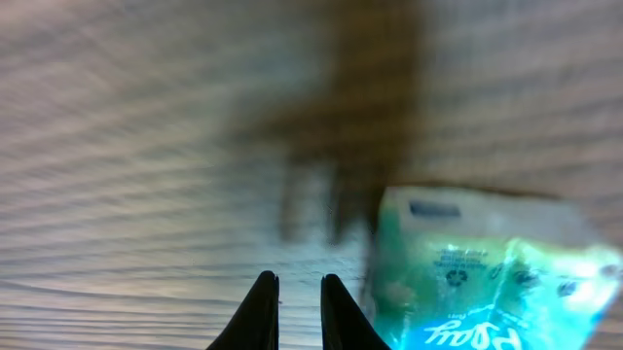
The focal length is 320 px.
How far is the spot at pixel (126, 272) beyond the spot at pixel (421, 207) as seen from the camera?
3.7cm

Estimate the camera's range to the spot at pixel (471, 75).
7.8cm

So how far away from us is the spot at pixel (488, 298) in this picture?
7.5cm

If I'm looking through this camera, how far away is the spot at pixel (254, 19)?
7.9cm

